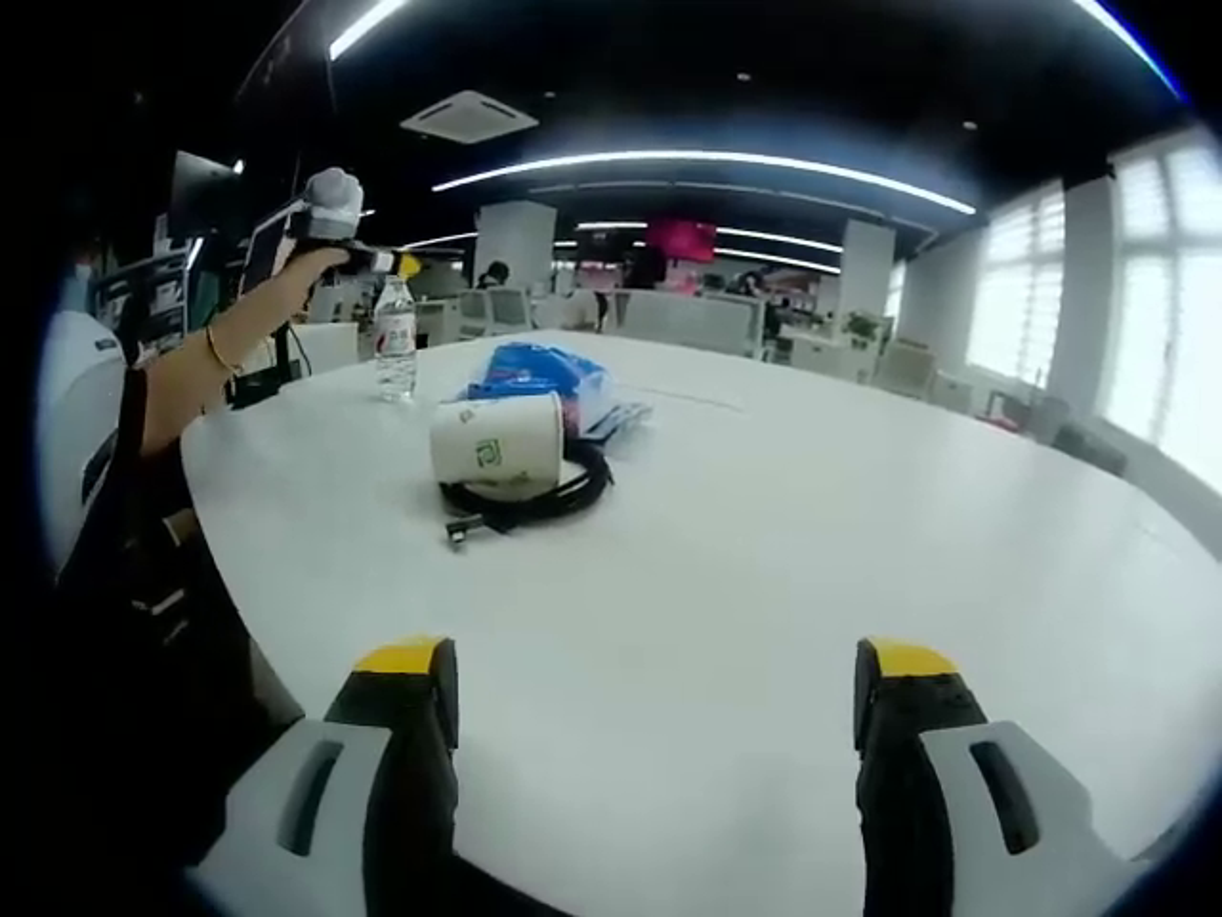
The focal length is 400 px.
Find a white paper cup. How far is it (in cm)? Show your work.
Pixel: (503, 440)
Opposite edges: (496, 400), (496, 484)
Span in pixels = 484 − 400 = 84 px
Real span ≈ 5.5 cm
Distance from the camera = focal length × real span ÷ span in pixels = 400 × 5.5 ÷ 84 = 26.2 cm
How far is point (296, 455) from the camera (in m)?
0.293
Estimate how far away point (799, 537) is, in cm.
27.1
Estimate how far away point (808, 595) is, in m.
0.213
